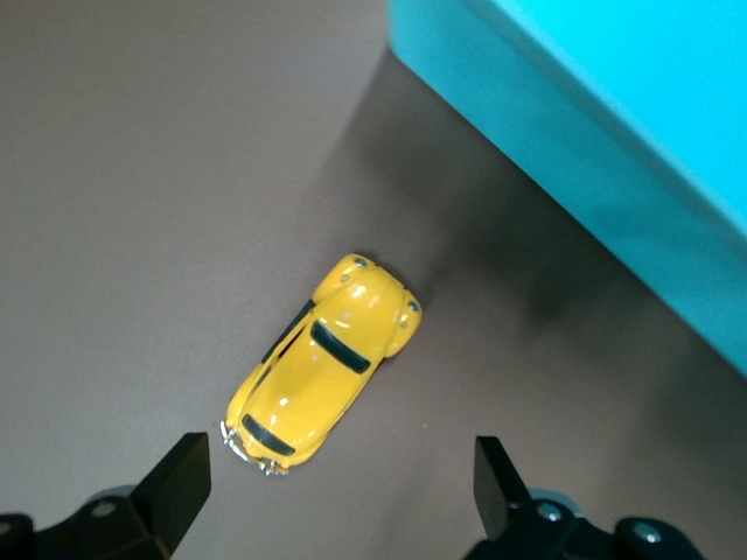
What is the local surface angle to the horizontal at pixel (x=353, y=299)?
About 14°

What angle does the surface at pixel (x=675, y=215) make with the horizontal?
About 83°

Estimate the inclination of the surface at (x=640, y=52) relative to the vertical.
About 90°

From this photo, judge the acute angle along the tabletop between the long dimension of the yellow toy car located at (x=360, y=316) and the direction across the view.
About 49°

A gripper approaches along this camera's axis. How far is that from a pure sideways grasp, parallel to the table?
About 87°

